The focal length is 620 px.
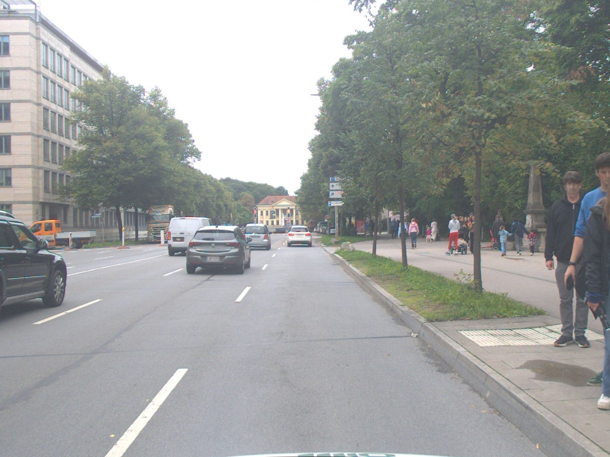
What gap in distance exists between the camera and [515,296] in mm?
10167

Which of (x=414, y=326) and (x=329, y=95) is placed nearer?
(x=414, y=326)

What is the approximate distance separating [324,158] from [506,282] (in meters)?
43.9

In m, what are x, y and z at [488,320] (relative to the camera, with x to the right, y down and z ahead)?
(2.50, 1.19, 8.35)

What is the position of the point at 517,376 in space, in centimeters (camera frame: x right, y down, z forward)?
(190, 126, 547)

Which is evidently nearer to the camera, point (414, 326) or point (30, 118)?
point (414, 326)

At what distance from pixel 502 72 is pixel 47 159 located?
6082cm

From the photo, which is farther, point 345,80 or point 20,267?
point 345,80

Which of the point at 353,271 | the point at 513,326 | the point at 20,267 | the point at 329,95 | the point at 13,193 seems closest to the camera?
the point at 513,326

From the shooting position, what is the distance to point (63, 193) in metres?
66.4

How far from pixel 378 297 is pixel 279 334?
457 centimetres

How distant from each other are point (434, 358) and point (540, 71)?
5.31 metres

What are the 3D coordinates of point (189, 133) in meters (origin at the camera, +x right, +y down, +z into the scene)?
(-14.56, -11.34, 77.55)

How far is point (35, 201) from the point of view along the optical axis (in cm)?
6026

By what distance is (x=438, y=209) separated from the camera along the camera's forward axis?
49.2 metres

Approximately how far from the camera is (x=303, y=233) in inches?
1719

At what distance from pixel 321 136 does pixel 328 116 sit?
7025 millimetres

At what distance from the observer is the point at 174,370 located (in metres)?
6.38

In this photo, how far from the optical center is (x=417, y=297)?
11.3 m

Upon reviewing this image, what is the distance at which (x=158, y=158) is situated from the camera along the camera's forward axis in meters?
60.7

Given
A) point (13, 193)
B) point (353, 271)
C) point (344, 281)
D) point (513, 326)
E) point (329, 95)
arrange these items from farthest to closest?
point (13, 193)
point (329, 95)
point (353, 271)
point (344, 281)
point (513, 326)

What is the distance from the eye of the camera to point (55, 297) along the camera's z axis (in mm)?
11931

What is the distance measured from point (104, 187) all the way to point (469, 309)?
54833 millimetres
